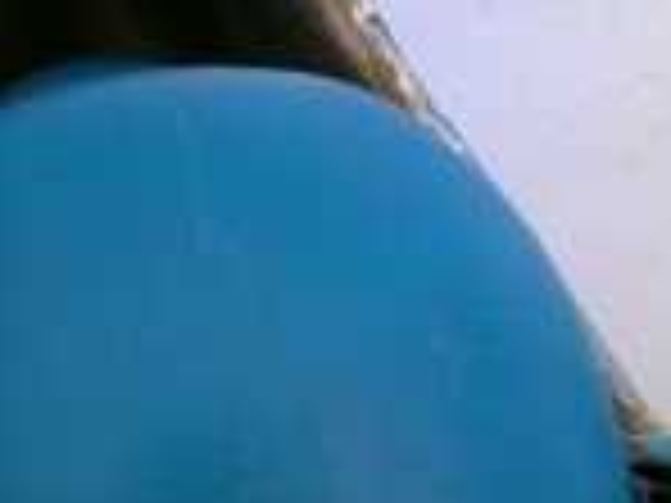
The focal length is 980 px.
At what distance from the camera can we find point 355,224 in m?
0.082

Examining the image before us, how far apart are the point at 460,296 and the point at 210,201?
2.1 centimetres

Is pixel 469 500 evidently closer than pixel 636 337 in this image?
Yes

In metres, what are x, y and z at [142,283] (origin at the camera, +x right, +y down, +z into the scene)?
(-0.015, 0.002, 0.074)

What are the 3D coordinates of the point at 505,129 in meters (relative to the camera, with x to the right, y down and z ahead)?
(0.044, -0.033, 0.296)

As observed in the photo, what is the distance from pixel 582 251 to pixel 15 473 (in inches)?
10.31

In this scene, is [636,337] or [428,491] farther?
[636,337]

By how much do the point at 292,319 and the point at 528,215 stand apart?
0.236 meters

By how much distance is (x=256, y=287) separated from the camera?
7.6 cm

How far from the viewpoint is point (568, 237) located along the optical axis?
0.310 m

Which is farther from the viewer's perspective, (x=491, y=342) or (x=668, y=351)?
(x=668, y=351)

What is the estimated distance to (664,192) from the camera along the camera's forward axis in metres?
0.315

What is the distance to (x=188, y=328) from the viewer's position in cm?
7.3

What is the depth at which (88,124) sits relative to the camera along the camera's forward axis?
8.1 cm

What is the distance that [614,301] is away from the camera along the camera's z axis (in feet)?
1.046

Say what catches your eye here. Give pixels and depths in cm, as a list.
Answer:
- bottle (192, 410): 7.1 cm

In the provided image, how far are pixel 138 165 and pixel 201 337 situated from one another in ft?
0.053

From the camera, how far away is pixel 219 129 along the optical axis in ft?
0.272
